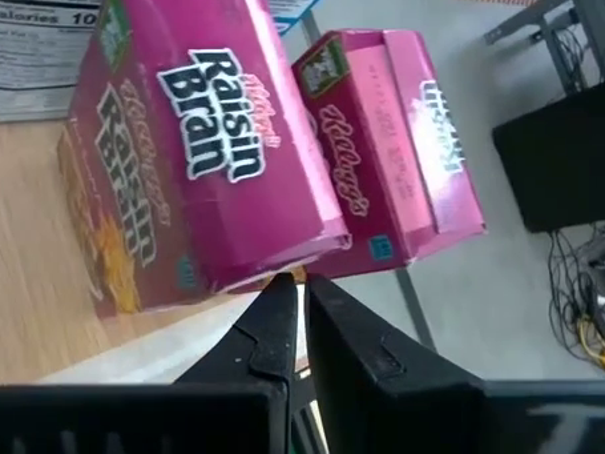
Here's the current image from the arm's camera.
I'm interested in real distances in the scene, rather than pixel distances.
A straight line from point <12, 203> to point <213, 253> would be 12.9 cm long.
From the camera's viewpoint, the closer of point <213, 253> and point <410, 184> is point <213, 253>.
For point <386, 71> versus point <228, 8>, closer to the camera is point <228, 8>.
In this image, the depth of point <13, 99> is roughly 15.2 cm.
